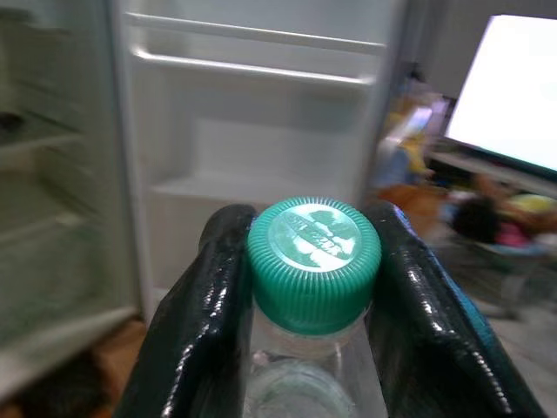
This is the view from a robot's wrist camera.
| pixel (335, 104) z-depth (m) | 0.54 |
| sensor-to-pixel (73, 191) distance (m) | 0.83 |
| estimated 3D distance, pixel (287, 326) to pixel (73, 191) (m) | 0.90 |
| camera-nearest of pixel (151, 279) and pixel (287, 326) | pixel (287, 326) |
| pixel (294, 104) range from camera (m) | 0.55 |
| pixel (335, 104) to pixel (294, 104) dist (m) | 0.06 |
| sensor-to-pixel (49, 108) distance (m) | 0.77 |
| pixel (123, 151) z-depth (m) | 0.65 |
